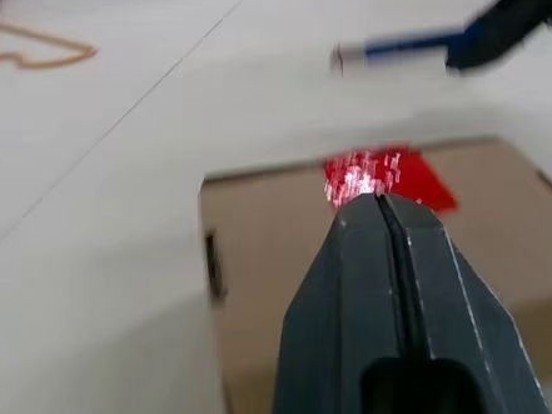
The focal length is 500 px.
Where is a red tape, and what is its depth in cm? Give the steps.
Pixel: (374, 175)
Opposite edges: (324, 175), (444, 181)
Apparent size = sqrt((444 - 324)^2 + (181 - 175)^2) = 120 px
Real size: about 5.3 cm
Depth = focal length * real size / apparent size = 500 * 5.3 / 120 = 22.1 cm
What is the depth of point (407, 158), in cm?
23.3
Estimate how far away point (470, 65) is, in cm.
33.6
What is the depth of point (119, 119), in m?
0.384
